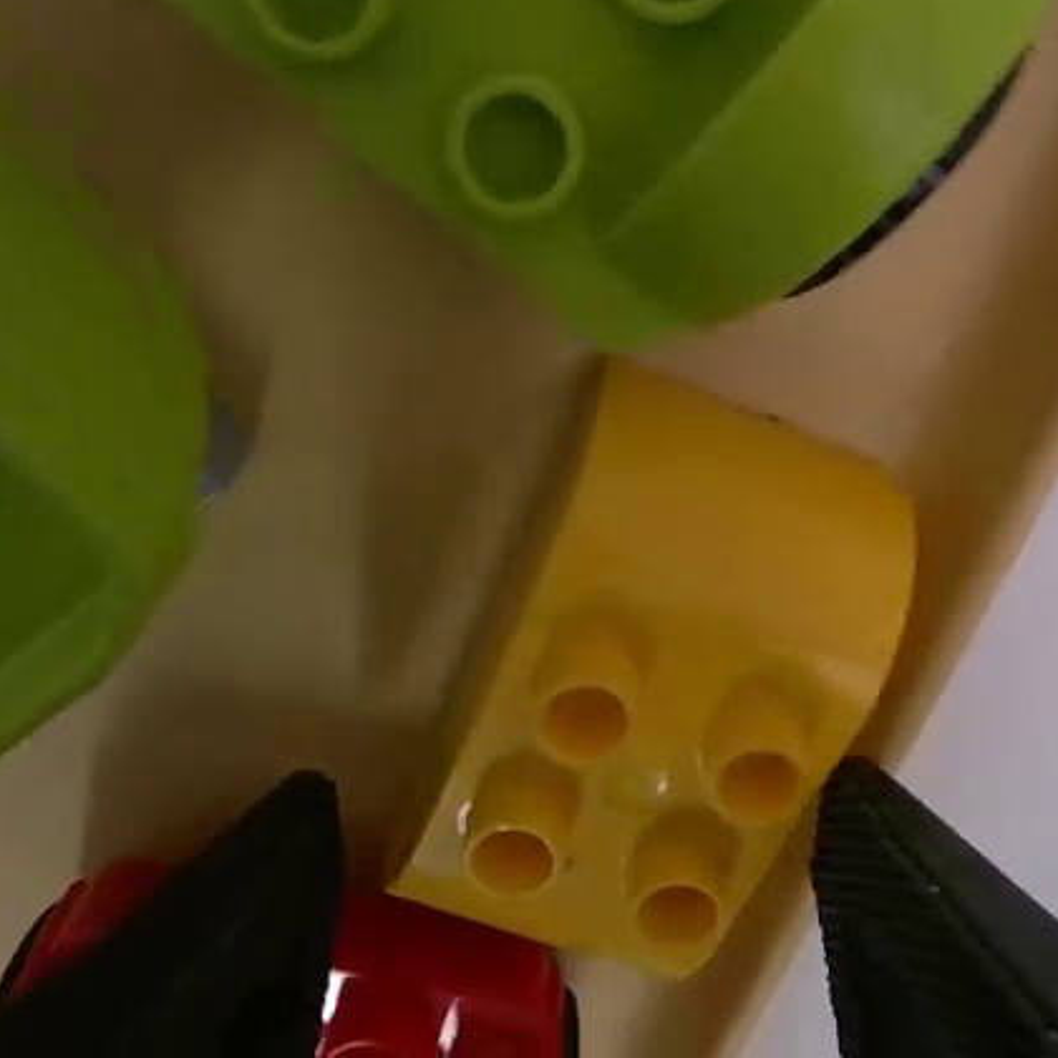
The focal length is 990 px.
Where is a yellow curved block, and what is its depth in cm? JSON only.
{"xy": [721, 542], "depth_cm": 7.9}
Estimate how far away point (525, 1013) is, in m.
0.094
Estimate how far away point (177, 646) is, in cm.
10.3
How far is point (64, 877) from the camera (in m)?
0.114
